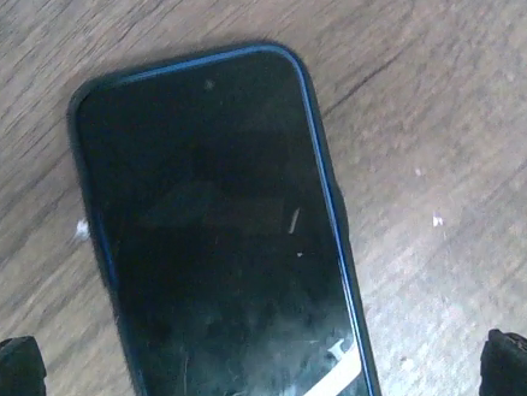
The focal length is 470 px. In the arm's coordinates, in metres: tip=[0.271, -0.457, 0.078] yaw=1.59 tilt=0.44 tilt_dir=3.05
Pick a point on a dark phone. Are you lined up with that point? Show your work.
Dark phone: pixel (214, 208)
Going straight down, the gripper lands at: (252, 304)
Error right in the picture ≈ -0.011 m
Error up in the picture ≈ 0.030 m
Picture right, in the arm's axes = (cos(yaw), sin(yaw)) = (cos(1.59), sin(1.59)) = (-0.019, 1.000)
Picture up, in the arm's axes = (-sin(yaw), cos(yaw)) = (-1.000, -0.019)
Move = error right × picture right + error up × picture up = -0.011 × (-0.019, 1.000) + 0.030 × (-1.000, -0.019) = (-0.030, -0.012) m
Goal = tip + move = (0.271, -0.457) + (-0.030, -0.012) = (0.241, -0.469) m
Distance to move = √((-0.030)² + (-0.012)²) = 0.032 m
Lined up (within 0.02 m)? 0.032 ≥ 0.02, so no
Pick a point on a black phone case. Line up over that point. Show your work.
Black phone case: pixel (335, 199)
Going straight down, the gripper lands at: (252, 304)
Error right in the picture ≈ 0.026 m
Error up in the picture ≈ 0.033 m
Picture right, in the arm's axes = (cos(yaw), sin(yaw)) = (cos(1.59), sin(1.59)) = (-0.019, 1.000)
Picture up, in the arm's axes = (-sin(yaw), cos(yaw)) = (-1.000, -0.019)
Move = error right × picture right + error up × picture up = 0.026 × (-0.019, 1.000) + 0.033 × (-1.000, -0.019) = (-0.033, 0.025) m
Goal = tip + move = (0.271, -0.457) + (-0.033, 0.025) = (0.238, -0.432) m
Distance to move = √((-0.033)² + 0.025²) = 0.041 m
Lined up already (within 0.02 m)? 0.041 ≥ 0.02, so no
